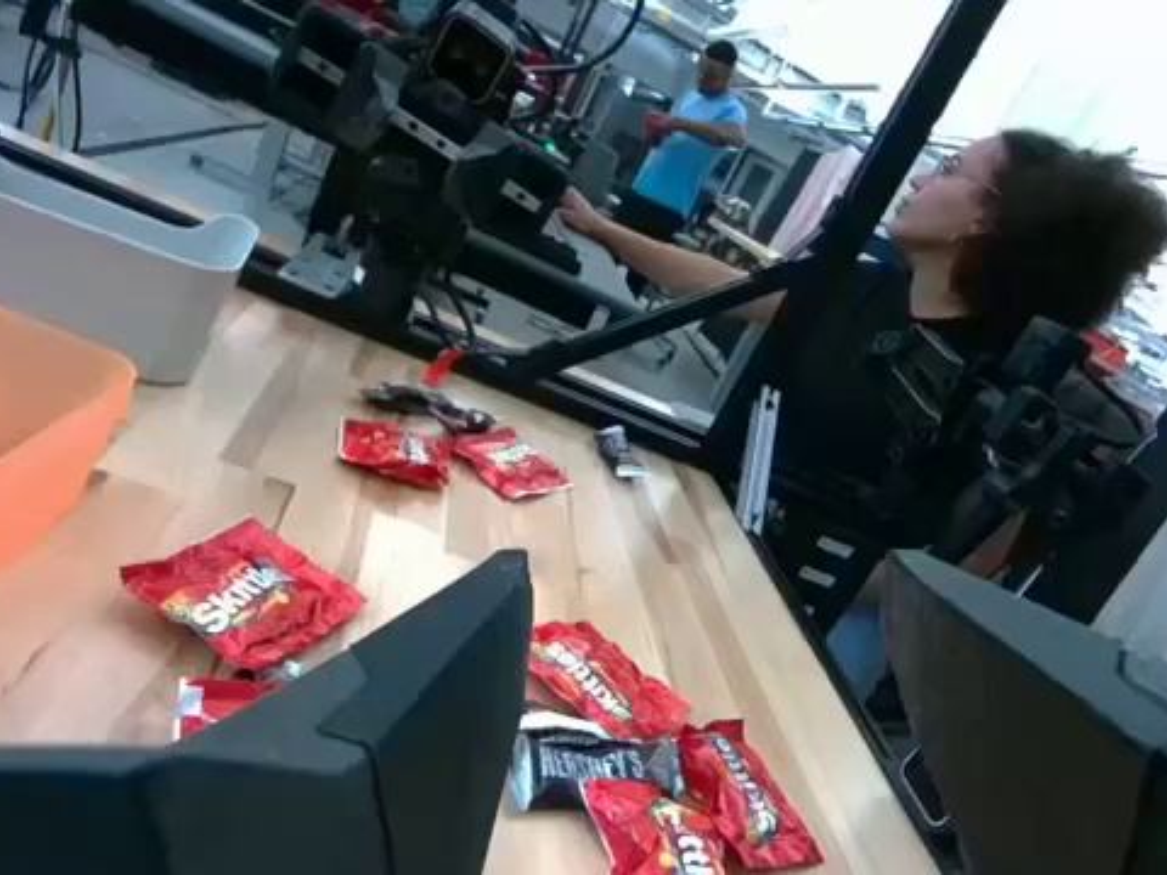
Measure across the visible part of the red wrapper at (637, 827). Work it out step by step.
Physical size: about 5.0 cm
Opposite edges: (596, 827), (713, 827)
Size in pixels = 713 - 596 = 117 px
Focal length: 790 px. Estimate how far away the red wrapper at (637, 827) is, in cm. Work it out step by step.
Depth = focal length * physical size / size in pixels = 790 * 5.0 / 117 = 33.8 cm
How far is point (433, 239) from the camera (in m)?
0.666
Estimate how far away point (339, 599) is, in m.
0.363
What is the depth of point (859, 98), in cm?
338.1
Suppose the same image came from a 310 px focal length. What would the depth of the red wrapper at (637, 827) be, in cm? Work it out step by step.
Depth = focal length * physical size / size in pixels = 310 * 5.0 / 117 = 13.2 cm
